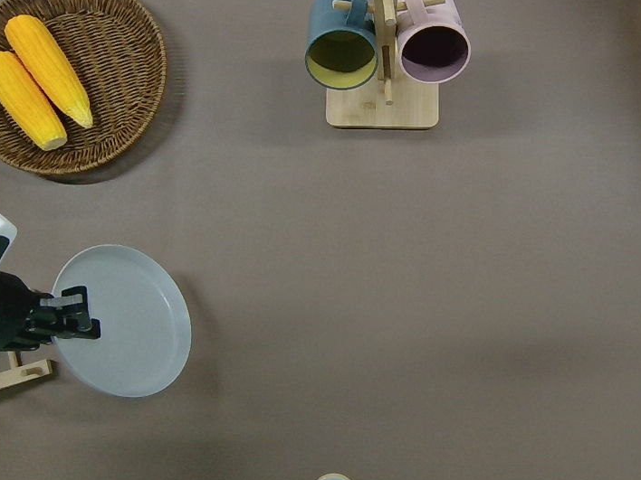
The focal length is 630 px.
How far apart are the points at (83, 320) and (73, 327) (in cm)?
2.6
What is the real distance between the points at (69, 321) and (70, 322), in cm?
0.2
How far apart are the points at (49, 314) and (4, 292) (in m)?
0.055
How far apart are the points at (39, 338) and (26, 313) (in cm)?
7.5
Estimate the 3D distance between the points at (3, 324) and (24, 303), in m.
0.027
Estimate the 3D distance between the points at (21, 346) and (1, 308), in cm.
12.1
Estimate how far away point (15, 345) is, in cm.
64.7
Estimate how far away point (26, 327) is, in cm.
60.5
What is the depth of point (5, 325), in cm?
56.3
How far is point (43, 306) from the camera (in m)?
0.598
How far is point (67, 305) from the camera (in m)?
0.618
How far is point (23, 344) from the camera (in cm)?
65.3
